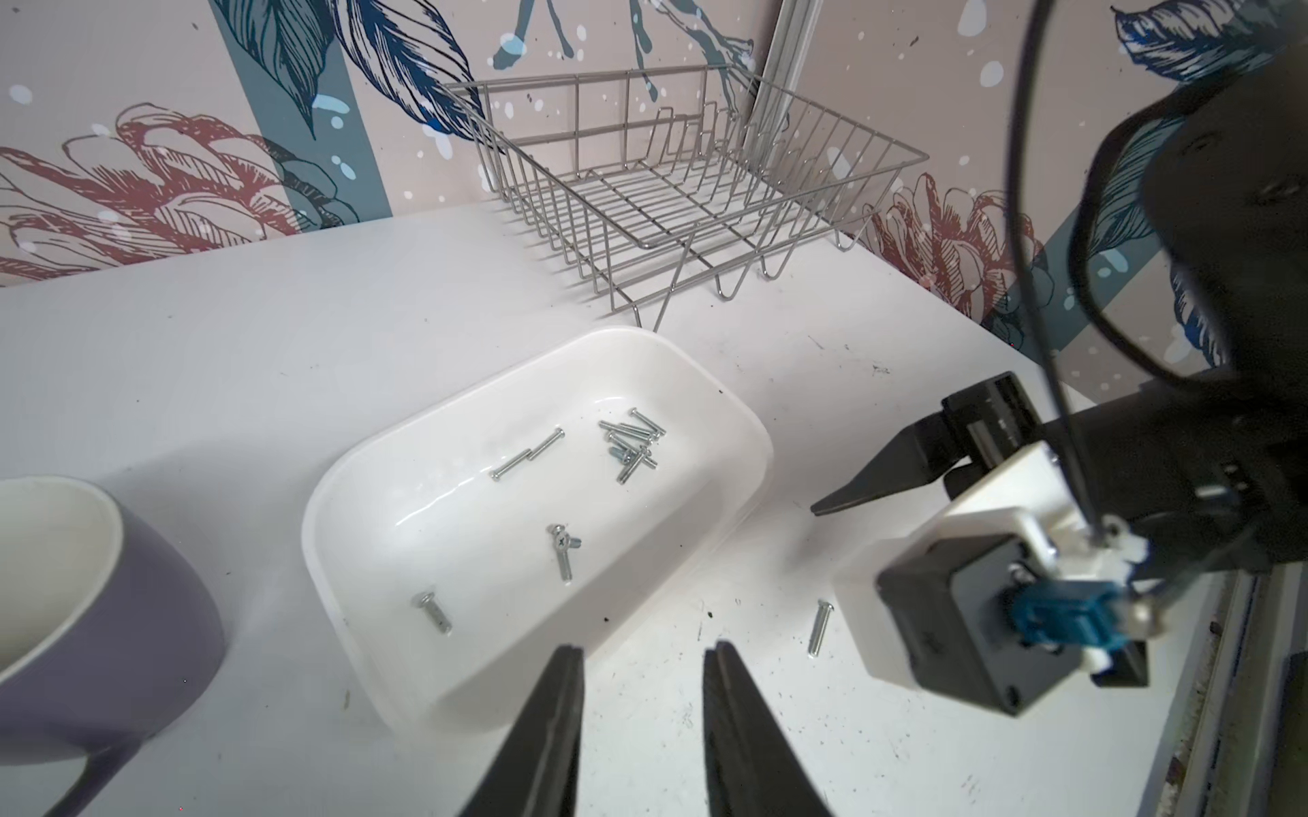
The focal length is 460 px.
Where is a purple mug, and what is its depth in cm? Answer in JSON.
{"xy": [111, 631], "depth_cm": 16.2}
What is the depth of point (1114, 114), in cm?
45.6
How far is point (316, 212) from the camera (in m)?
0.469
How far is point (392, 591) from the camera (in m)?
0.264
